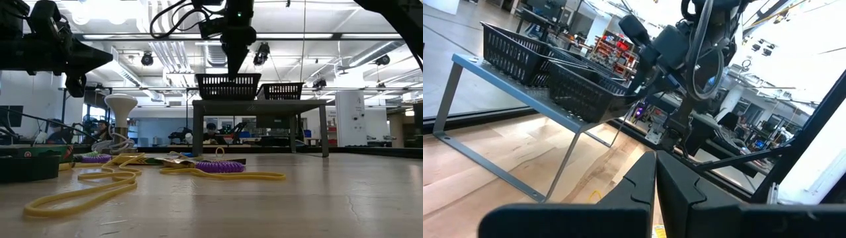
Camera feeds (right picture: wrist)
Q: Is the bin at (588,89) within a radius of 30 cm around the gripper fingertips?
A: yes
